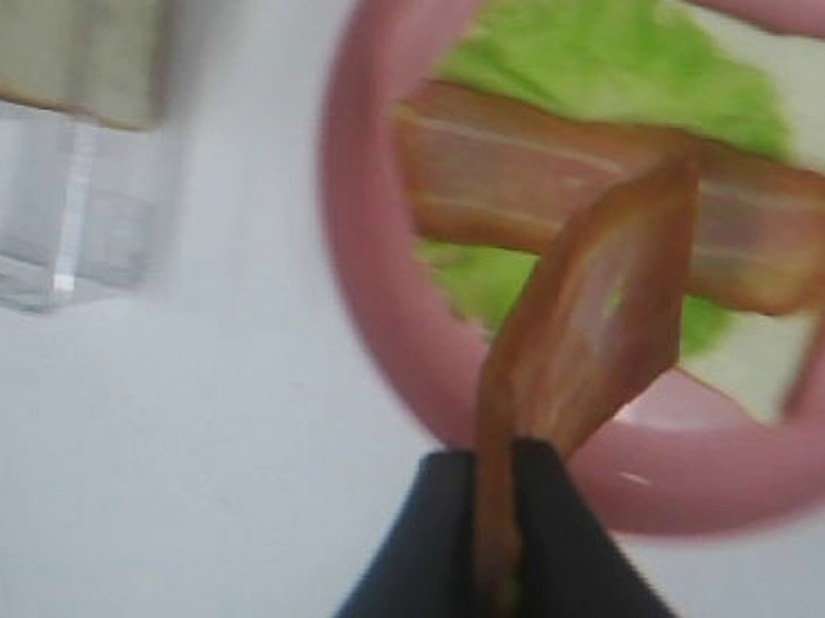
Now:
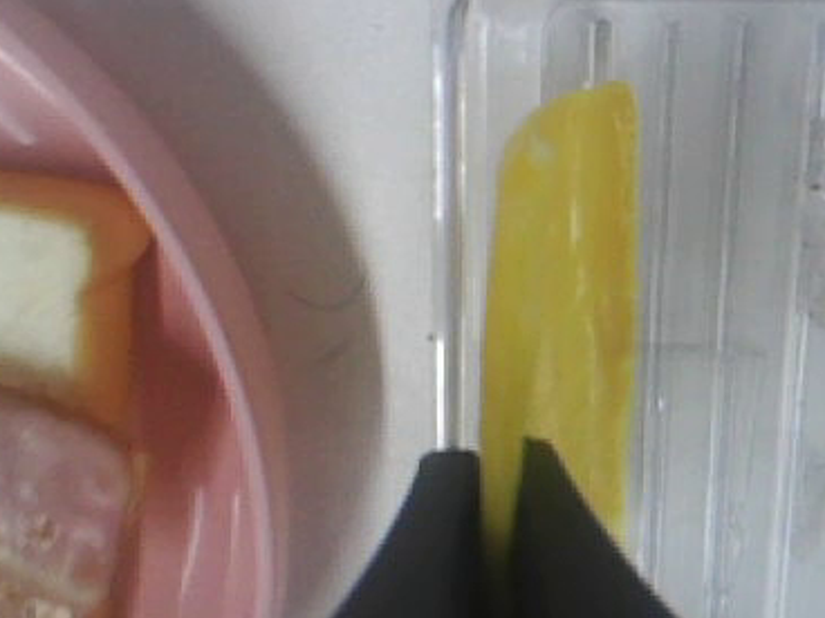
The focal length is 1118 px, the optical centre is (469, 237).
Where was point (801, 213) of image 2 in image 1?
out of view
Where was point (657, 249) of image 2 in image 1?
out of view
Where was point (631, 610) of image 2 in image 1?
on the gripper
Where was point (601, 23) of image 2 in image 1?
out of view
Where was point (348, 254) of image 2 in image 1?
out of view
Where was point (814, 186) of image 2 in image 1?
out of view
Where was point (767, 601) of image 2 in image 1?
out of view
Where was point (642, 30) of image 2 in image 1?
out of view
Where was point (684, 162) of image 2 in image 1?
out of view
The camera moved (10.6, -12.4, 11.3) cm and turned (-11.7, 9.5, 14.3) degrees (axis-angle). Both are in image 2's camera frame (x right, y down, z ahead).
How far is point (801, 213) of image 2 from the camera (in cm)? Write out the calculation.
Match in image 1: out of view, so can't triangulate
Estimated depth: about 17.5 cm
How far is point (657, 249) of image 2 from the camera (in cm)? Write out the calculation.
Match in image 1: out of view, so can't triangulate
Estimated depth: about 18.0 cm
